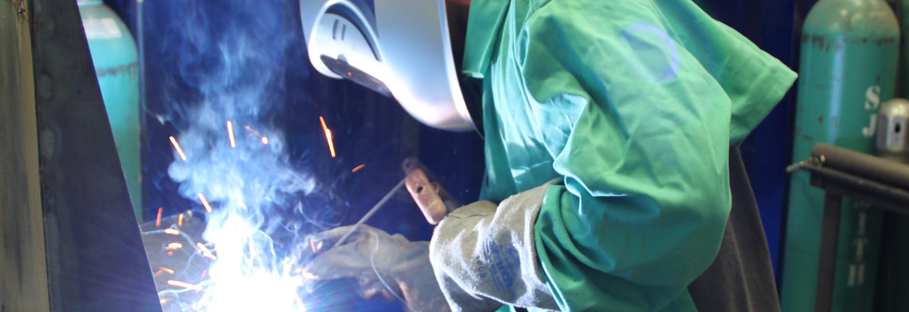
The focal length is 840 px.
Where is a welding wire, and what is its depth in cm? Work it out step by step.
Pixel: (370, 212)
Opposite edges: (332, 247), (406, 178)
Size in pixels = sqrt((406 - 332)**2 + (247 - 178)**2) = 101 px
Physical size ~ 14.0 cm
Distance = focal length * physical size / size in pixels = 840 * 14.0 / 101 = 116.4 cm
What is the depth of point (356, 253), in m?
1.136
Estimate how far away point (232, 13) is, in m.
1.065
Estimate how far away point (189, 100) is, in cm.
108.8
